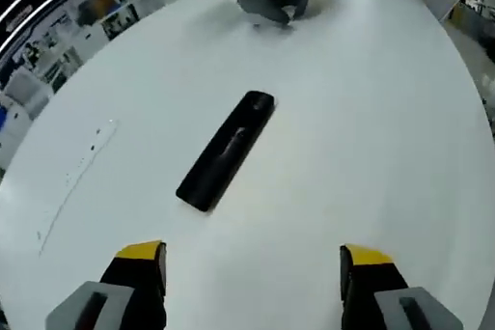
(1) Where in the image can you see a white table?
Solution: column 361, row 118
